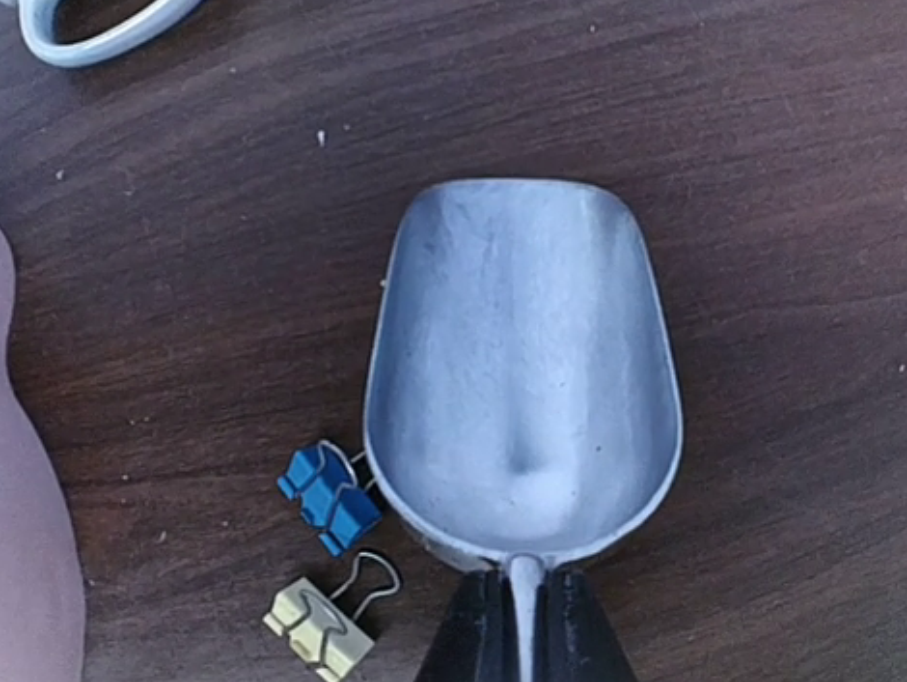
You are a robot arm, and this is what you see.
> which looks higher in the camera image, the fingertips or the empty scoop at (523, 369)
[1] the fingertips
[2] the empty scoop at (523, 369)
[2]
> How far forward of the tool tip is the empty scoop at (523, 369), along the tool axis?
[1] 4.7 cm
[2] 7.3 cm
[1]
